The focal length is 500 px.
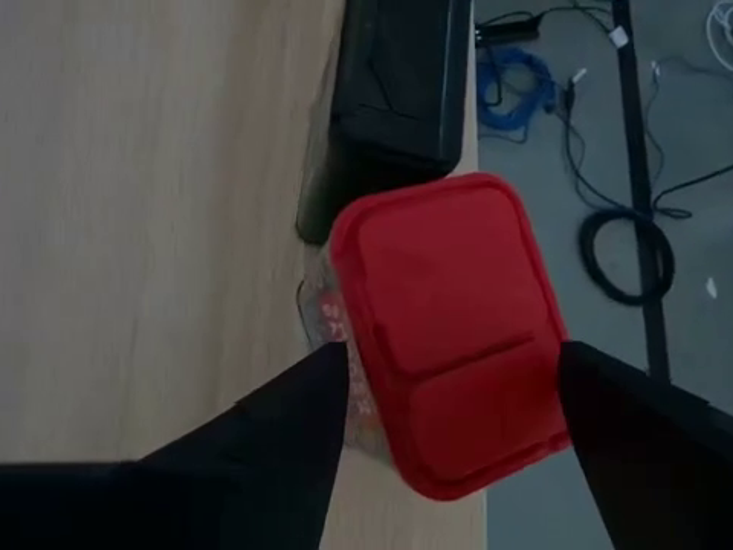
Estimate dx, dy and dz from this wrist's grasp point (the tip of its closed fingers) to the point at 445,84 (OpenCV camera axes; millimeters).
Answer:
(-1, -64, 8)

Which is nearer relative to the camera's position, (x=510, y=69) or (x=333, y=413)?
(x=333, y=413)

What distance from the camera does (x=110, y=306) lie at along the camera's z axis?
16.0 cm

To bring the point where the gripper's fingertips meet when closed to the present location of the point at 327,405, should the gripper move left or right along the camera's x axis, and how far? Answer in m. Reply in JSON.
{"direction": "left", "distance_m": 0.026}

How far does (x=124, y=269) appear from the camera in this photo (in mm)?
164

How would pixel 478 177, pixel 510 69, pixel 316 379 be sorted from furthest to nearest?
pixel 510 69, pixel 478 177, pixel 316 379

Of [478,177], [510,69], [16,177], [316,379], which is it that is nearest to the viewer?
[316,379]

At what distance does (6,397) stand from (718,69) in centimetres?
204.5

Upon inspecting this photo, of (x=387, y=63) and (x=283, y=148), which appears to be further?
(x=283, y=148)

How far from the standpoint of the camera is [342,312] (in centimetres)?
11.1

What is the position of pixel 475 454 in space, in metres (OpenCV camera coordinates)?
(0.023, 0.037, 0.102)

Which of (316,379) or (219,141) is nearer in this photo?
(316,379)

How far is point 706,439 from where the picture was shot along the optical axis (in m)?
0.06

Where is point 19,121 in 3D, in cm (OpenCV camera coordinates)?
(-11.0, -4.9, 16.6)

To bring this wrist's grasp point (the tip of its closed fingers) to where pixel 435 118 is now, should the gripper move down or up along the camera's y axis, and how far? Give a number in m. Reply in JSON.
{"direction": "up", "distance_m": 0.055}

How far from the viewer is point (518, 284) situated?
0.360 feet

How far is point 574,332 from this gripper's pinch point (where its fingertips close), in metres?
1.26

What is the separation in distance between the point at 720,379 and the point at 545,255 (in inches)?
25.08

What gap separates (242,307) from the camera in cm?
17.0

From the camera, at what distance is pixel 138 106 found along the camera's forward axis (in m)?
0.18

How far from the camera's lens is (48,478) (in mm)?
38

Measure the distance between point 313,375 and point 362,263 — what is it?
2.7 cm

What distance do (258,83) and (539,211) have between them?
3.994ft

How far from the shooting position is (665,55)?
1.52m

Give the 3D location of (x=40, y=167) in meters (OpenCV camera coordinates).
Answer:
(-0.103, -0.034, 0.165)

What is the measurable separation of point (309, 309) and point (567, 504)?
1.24m
